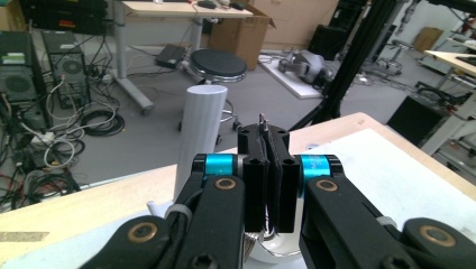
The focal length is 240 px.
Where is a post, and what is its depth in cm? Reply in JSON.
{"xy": [200, 131], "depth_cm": 12.8}
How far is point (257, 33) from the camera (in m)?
2.170
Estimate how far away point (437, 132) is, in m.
1.761
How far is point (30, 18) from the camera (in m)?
2.000
